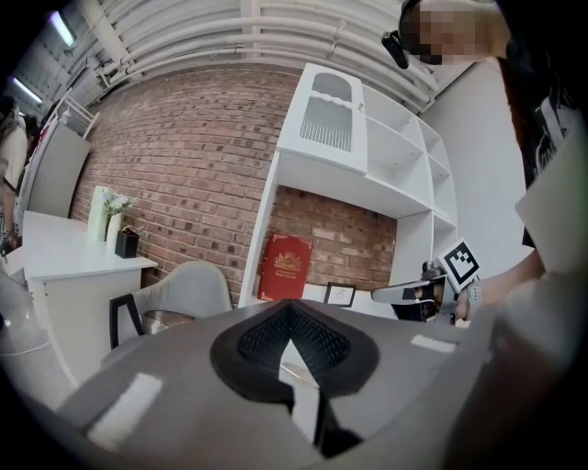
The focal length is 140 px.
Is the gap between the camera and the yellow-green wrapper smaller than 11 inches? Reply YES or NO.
Not in frame.

